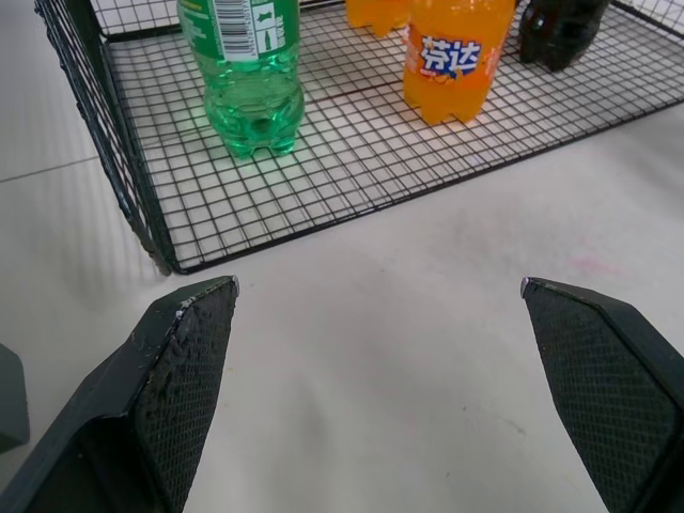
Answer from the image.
[request] Depth-wise, pixel (419,407) or pixel (139,72): which comes first?
[reply] Pixel (419,407)
[request] What is the depth separation between pixel (642,415) and pixel (257,28), the farther of the two?
[reply] 0.146 m
[request] Need to know the nearer one: pixel (140,285) or pixel (377,449).
[reply] Pixel (377,449)
[request] Need depth of pixel (472,255) from the camera.
[reply] 0.239 m
[request] How far off is pixel (139,72) from pixel (377,449)?
[reply] 0.323 m
[request] Measure pixel (472,255) to pixel (257,28), straight line.
[reply] 0.165 m
